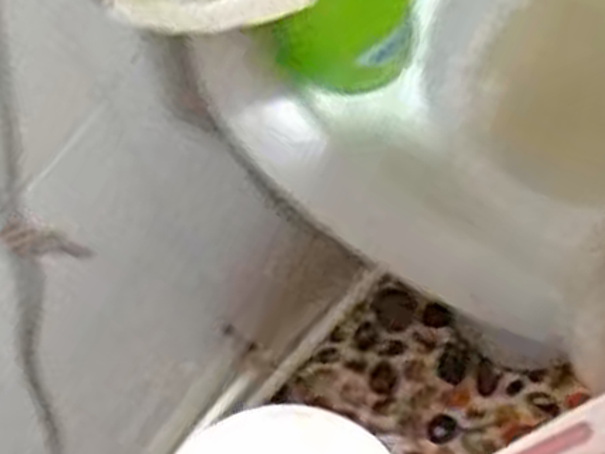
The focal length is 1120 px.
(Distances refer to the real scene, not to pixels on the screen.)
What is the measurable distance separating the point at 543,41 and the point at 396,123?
21.8 centimetres

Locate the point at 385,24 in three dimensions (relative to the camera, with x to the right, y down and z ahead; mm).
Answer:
(50, -121, 674)

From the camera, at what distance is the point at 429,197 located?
68.0cm

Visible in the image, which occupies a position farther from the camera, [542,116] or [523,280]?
[542,116]

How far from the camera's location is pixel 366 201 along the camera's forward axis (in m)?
0.67

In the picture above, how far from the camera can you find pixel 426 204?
67.6cm

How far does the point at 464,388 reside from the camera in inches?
55.61

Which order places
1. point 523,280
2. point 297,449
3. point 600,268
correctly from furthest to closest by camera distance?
point 523,280 > point 600,268 > point 297,449

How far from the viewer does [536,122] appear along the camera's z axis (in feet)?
2.93

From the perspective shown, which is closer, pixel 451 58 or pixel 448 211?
pixel 448 211

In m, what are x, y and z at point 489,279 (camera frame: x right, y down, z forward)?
(0.114, 0.032, 0.674)

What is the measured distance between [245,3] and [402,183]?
0.28 meters

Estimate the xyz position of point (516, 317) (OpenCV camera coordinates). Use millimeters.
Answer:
(130, 55, 675)

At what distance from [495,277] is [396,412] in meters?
0.76

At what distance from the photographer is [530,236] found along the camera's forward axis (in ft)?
2.27

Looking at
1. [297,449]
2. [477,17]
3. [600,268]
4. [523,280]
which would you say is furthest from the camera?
[477,17]

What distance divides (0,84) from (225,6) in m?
0.25

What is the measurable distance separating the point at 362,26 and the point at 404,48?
39 millimetres

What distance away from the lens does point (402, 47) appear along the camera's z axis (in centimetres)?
68.8

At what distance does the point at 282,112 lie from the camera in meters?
0.66

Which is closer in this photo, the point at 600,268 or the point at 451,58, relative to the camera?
the point at 600,268

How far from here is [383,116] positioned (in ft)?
2.25

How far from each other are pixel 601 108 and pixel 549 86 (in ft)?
0.16
